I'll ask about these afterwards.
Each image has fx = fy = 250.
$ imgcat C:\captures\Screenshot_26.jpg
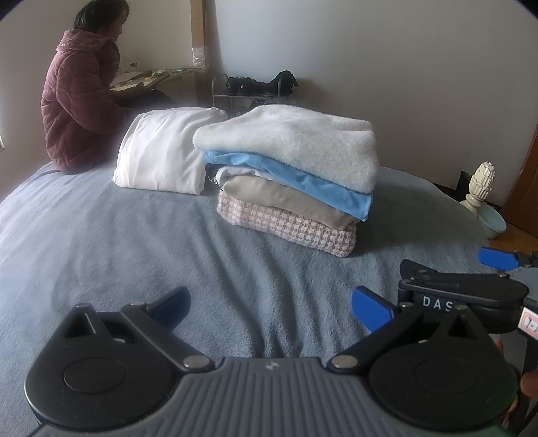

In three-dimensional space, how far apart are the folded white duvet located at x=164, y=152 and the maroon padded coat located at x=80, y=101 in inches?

18.0 inches

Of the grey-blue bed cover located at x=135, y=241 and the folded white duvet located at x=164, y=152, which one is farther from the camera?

The folded white duvet

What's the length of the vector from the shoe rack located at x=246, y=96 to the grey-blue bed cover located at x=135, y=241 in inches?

49.7 inches

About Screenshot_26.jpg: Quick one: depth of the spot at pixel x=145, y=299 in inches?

13.2 inches

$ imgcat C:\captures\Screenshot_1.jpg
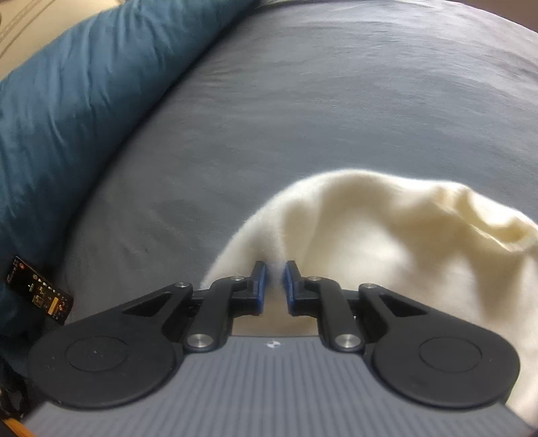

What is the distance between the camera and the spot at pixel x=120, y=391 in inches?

1.5 inches

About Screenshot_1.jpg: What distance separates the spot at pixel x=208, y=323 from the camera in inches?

2.7 inches

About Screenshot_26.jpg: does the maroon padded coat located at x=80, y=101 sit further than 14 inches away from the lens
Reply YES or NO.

YES

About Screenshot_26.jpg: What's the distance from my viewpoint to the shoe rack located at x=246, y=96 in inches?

53.8 inches

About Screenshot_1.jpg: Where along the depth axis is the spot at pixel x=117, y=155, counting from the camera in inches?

15.8 inches

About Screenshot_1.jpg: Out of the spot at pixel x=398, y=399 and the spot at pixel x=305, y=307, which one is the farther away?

The spot at pixel x=305, y=307

